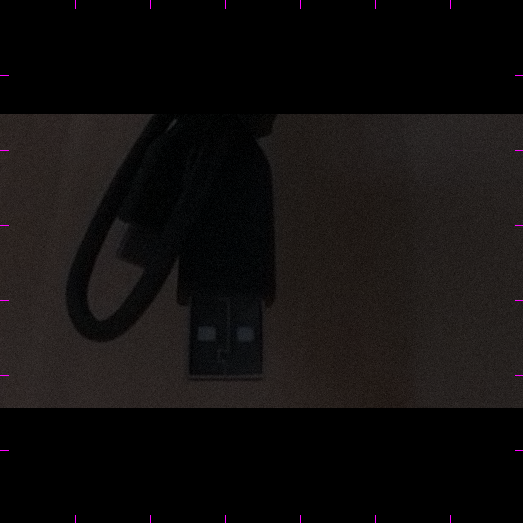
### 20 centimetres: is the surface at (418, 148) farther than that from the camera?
no

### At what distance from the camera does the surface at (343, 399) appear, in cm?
10.0

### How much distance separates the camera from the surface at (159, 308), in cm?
11.9

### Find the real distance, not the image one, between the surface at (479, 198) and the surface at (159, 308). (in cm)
6.8

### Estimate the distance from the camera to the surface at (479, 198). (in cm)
10.2

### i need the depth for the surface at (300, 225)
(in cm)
11.3

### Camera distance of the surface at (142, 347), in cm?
11.8

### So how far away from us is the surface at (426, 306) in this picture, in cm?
10.0

